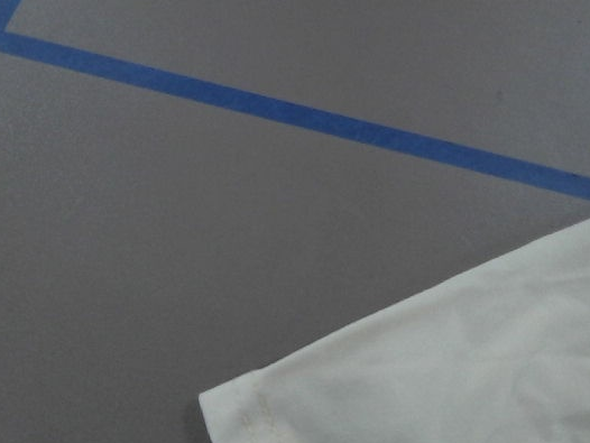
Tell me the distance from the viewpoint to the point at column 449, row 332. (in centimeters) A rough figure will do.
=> 17 cm
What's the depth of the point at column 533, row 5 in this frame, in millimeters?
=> 238 mm
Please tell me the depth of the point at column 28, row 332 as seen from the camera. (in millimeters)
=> 166 mm
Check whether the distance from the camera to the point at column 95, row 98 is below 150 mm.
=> no
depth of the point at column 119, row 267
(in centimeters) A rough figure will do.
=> 18 cm
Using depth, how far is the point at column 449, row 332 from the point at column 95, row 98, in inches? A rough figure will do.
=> 6 in
